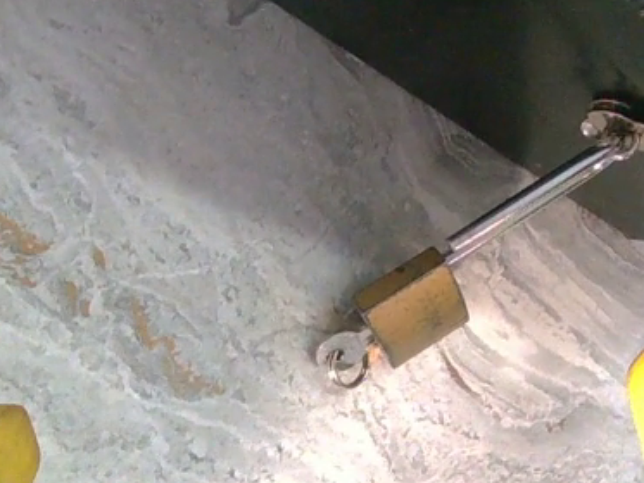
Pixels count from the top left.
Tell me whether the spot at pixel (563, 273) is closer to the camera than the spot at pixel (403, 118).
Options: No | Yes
No
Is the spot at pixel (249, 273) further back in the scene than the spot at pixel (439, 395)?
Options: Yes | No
No
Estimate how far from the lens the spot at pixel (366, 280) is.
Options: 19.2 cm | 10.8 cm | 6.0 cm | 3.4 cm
19.2 cm
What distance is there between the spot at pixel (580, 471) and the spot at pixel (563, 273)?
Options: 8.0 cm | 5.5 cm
8.0 cm
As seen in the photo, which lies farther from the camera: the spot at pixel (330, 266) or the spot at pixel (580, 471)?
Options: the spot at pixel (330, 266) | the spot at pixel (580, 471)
the spot at pixel (580, 471)
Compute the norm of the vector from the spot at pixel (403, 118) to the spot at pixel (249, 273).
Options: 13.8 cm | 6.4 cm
6.4 cm
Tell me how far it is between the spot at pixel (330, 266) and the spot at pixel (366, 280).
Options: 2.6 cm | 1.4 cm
1.4 cm
